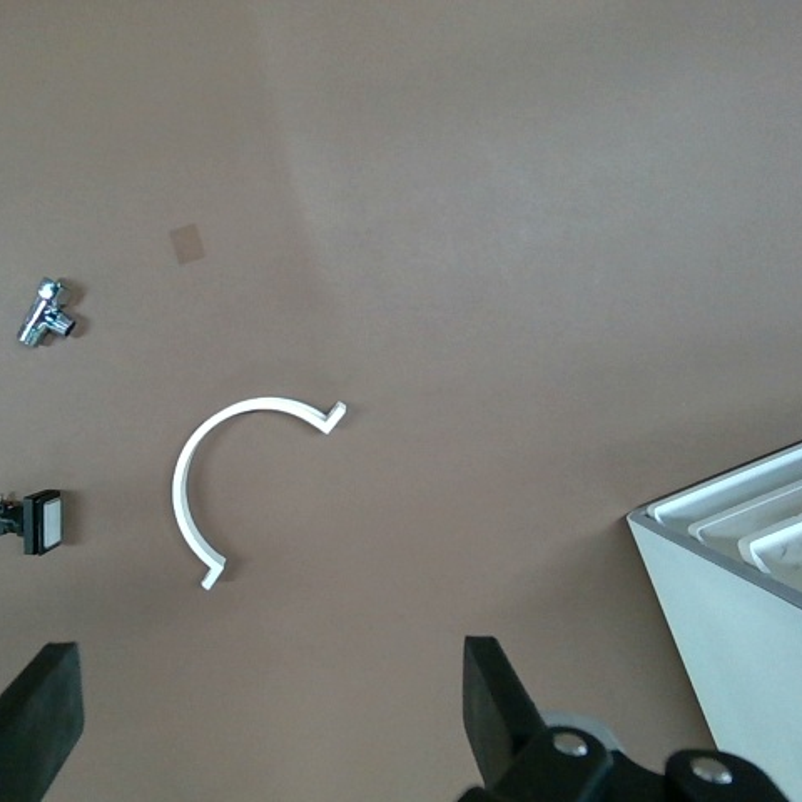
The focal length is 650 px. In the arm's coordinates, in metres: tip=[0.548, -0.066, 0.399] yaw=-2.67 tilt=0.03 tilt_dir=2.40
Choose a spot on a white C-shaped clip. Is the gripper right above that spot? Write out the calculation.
White C-shaped clip: at (323, 421)
Where the gripper would land: (299, 425)
Offset right in the image ≈ 0.021 m
Offset up in the image ≈ 0.005 m
Image right, in the arm's axes = (cos(yaw), sin(yaw)) = (cos(-2.67), sin(-2.67)) = (-0.891, -0.454)
Image up, in the arm's axes = (-sin(yaw), cos(yaw)) = (0.454, -0.891)
Move = offset right · image right + offset up · image up = 0.021 · (-0.891, -0.454) + 0.005 · (0.454, -0.891) = (-0.016, -0.014) m
New position = tip + move = (0.548, -0.066) + (-0.016, -0.014) = (0.532, -0.080) m
Length of the move = √((-0.016)² + (-0.014)²) = 0.021 m
Lined up (within 0.02 m)? 0.021 ≥ 0.02, so no
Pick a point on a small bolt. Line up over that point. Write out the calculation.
Small bolt: at (709, 769)
Where the gripper would land: (299, 425)
Offset right in the image ≈ 0.068 m
Offset up in the image ≈ 0.016 m (as if seen from straight overhead; perspective puts the point's pixel below the landing spot)
Image right, in the arm's axes = (cos(yaw), sin(yaw)) = (cos(-2.67), sin(-2.67)) = (-0.891, -0.454)
Image up, in the arm's axes = (-sin(yaw), cos(yaw)) = (0.454, -0.891)
Move = offset right · image right + offset up · image up = 0.068 · (-0.891, -0.454) + 0.016 · (0.454, -0.891) = (-0.053, -0.045) m
New position = tip + move = (0.548, -0.066) + (-0.053, -0.045) = (0.495, -0.111) m
Length of the move = √((-0.053)² + (-0.045)²) = 0.070 m
Lined up before moving (within 0.02 m)? 0.070 ≥ 0.02, so no
